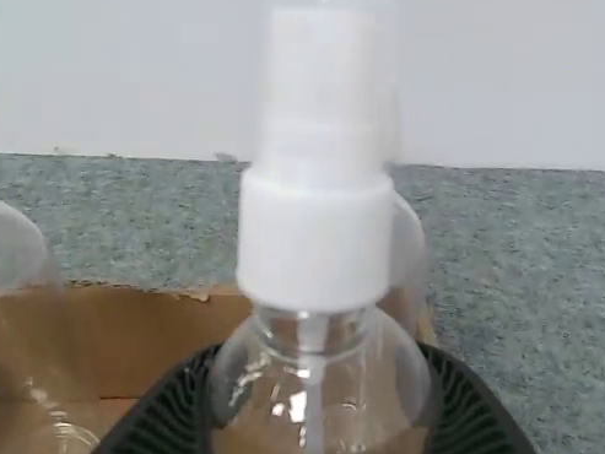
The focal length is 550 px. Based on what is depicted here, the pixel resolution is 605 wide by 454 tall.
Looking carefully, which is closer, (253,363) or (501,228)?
(253,363)

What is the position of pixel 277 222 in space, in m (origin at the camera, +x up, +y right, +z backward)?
(0.001, -0.004, -0.094)

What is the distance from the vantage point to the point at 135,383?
20.9 cm

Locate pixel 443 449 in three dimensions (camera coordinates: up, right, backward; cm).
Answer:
(-3.8, 2.4, -9.1)

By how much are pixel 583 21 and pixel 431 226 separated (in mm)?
138

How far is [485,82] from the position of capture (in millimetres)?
312

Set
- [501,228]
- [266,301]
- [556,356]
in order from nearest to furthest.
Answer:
[266,301]
[556,356]
[501,228]

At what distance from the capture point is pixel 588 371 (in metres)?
0.224

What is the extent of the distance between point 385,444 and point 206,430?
32 millimetres

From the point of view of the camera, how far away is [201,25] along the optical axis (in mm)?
293

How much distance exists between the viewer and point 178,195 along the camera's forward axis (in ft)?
1.032

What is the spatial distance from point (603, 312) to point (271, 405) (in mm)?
213

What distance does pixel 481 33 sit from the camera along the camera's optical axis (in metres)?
0.298

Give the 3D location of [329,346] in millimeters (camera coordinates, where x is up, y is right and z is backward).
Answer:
(-21, 5, -99)

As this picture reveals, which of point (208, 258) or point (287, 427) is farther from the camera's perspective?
point (208, 258)

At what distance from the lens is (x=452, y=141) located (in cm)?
32.9

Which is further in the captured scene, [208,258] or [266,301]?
[208,258]

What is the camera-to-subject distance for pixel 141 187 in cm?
32.0

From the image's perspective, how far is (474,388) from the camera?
0.101 m

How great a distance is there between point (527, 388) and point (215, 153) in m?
0.209

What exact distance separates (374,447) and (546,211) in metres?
0.259

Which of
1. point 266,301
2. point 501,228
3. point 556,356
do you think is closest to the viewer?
point 266,301

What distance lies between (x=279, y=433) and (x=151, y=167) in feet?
0.884
